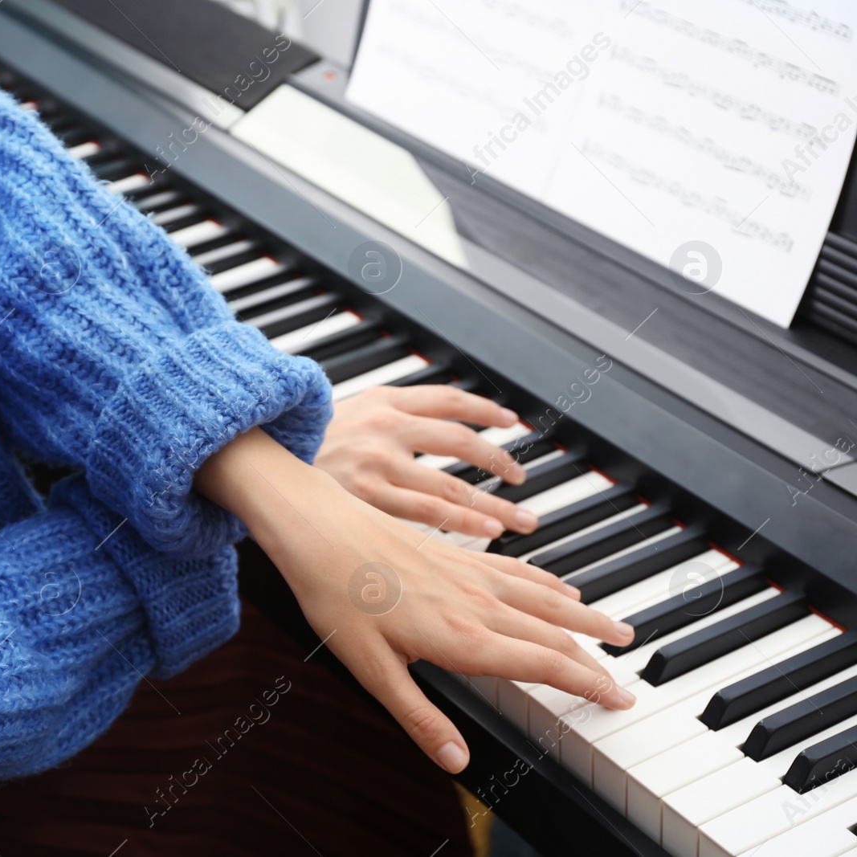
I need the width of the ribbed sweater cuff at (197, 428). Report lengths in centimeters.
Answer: 11 cm
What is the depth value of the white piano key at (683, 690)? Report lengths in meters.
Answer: 0.71 m
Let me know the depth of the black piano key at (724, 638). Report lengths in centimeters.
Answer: 73 cm
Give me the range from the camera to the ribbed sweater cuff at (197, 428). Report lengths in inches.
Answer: 27 in
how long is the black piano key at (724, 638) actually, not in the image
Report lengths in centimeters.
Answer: 9 cm
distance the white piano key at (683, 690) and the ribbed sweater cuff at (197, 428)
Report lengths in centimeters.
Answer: 27 cm
